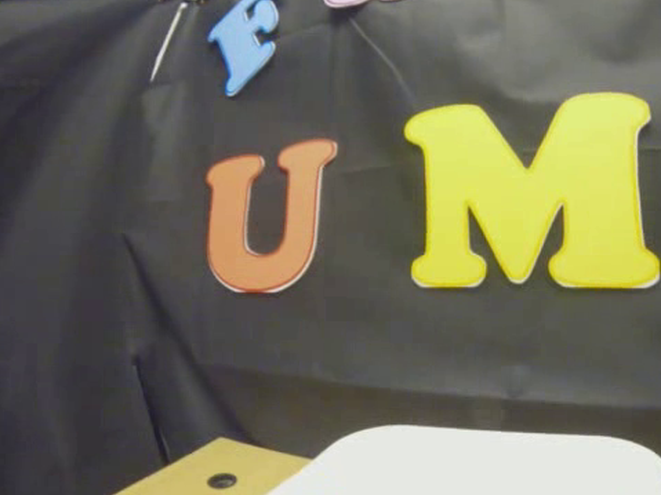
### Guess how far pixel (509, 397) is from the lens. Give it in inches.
Approximately 21.4 inches.

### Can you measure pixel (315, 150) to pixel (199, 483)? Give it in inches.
Approximately 27.3 inches.

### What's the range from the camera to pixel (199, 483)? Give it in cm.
Approximately 66.4 centimetres.

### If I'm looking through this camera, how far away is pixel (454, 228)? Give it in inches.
Approximately 24.1 inches.

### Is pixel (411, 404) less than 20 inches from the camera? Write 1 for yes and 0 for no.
0

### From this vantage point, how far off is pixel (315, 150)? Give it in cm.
Approximately 77.7 centimetres.

